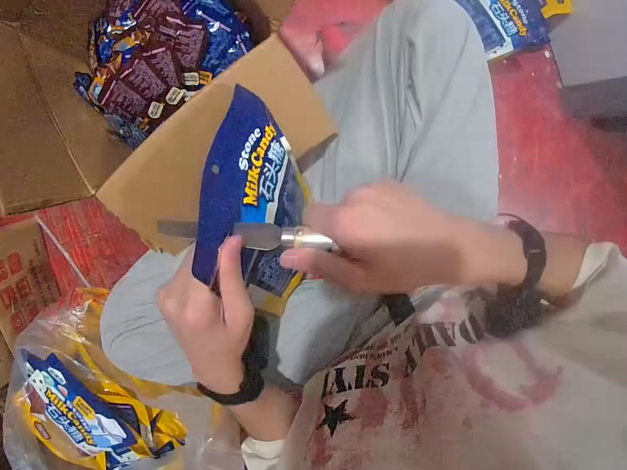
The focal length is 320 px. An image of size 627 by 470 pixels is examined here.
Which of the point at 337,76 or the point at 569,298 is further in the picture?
the point at 337,76

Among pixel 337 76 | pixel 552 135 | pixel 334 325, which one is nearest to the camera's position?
pixel 337 76

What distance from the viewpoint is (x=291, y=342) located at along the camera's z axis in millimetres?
444

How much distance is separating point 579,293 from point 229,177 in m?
0.348

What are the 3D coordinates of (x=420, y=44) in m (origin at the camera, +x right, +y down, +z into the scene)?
(0.113, -0.200, 0.278)

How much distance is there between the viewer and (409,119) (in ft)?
1.102

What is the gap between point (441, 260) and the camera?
0.221 meters

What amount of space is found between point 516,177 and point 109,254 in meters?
0.885

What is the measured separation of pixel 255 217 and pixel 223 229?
1.93 inches

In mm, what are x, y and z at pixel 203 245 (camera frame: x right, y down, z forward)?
(-79, 8, 219)

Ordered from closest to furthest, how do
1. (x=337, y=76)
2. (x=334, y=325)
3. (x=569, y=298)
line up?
(x=569, y=298)
(x=337, y=76)
(x=334, y=325)

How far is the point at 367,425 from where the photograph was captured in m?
0.251

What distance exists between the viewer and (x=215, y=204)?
244mm

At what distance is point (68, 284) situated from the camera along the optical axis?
59.1cm

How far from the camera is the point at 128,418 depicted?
0.405m

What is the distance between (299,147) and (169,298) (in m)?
0.238

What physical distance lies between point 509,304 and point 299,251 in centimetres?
18.9

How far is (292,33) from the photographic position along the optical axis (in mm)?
513

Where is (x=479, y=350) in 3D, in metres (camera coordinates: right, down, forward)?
(0.153, 0.109, 0.254)

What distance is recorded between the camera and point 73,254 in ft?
1.896

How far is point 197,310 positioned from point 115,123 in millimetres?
396

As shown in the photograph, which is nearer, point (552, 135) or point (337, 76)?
point (337, 76)

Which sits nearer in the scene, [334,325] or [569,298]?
[569,298]
